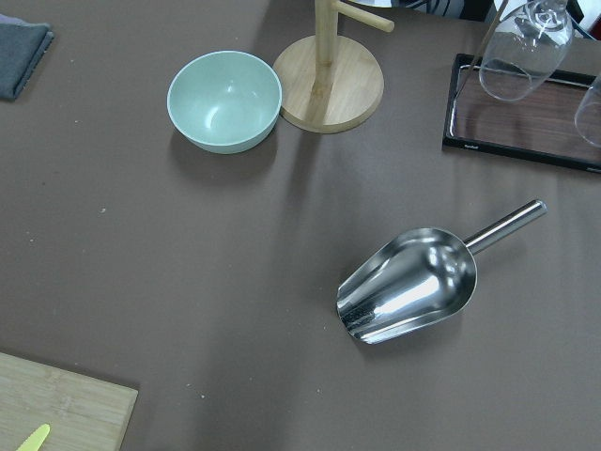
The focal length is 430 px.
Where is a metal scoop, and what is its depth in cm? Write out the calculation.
Location: (408, 285)
Opposite edges: (430, 228), (460, 310)
Size in the image = sqrt((460 - 430)^2 + (310 - 228)^2) = 87 px
Physical size: about 8.8 cm
Depth = focal length * physical size / size in the image = 430 * 8.8 / 87 = 43.5 cm
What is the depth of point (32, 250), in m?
0.502
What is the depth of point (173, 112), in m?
0.504
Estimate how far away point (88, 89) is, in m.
0.581
